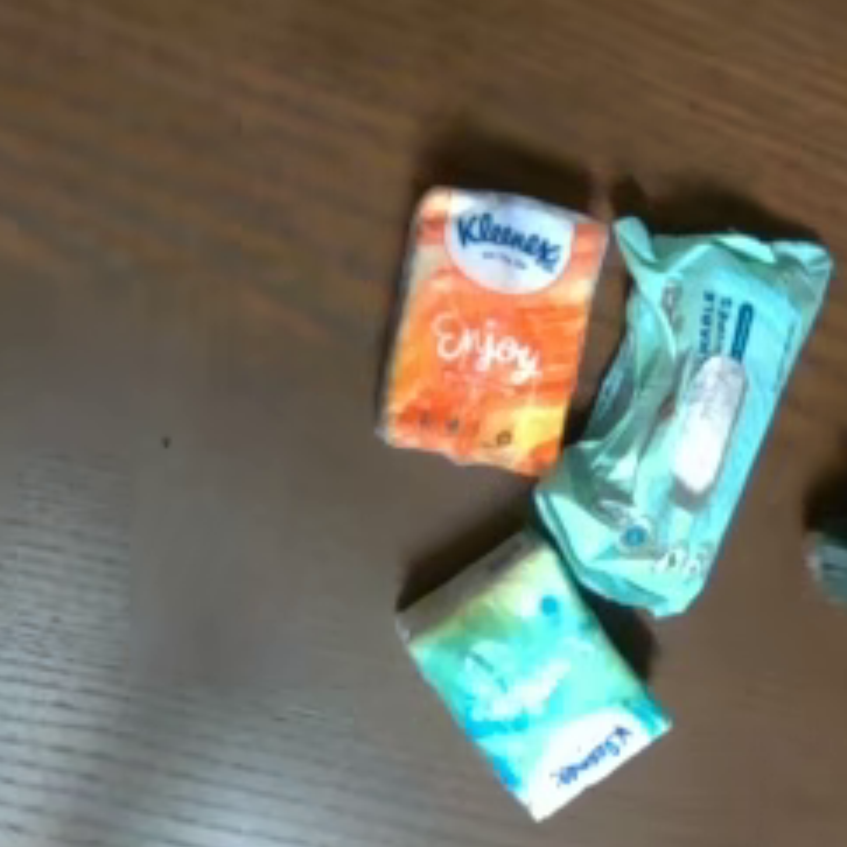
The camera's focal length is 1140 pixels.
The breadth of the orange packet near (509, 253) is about 5 cm.
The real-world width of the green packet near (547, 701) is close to 5 cm.
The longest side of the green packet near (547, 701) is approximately 7 cm.
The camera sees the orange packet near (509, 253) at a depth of 31 cm.
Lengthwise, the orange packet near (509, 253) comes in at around 8 cm.
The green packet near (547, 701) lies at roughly 34 cm from the camera.
